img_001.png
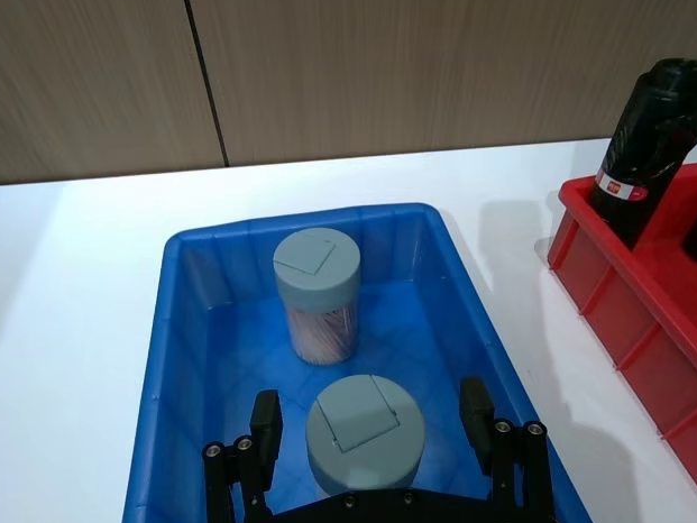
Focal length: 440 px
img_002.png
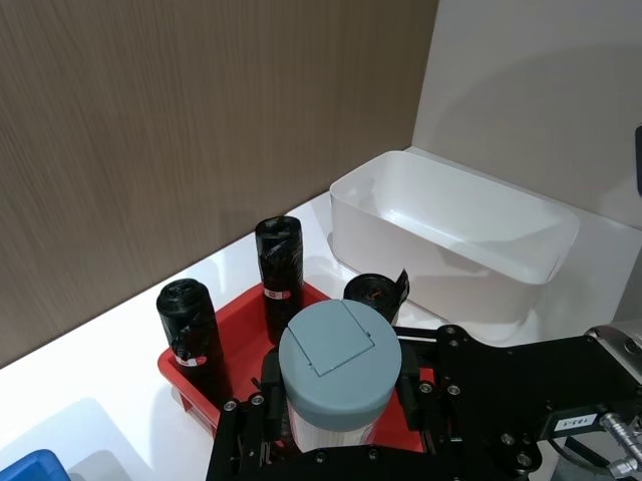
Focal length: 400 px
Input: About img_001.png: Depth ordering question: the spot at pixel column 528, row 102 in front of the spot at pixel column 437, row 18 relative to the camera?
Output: no
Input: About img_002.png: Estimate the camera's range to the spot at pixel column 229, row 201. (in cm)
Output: ~58.8 cm
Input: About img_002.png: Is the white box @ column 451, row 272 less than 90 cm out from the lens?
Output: yes
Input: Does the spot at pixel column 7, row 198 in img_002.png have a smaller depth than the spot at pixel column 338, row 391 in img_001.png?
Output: no
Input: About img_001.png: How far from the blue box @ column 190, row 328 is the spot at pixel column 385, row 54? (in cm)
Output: ~29.8 cm
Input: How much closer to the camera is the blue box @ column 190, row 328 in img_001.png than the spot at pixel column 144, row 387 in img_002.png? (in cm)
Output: 15.9 cm
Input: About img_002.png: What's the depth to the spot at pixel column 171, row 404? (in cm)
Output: ~41.8 cm
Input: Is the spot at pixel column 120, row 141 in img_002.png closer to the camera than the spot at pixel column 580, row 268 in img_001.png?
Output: no
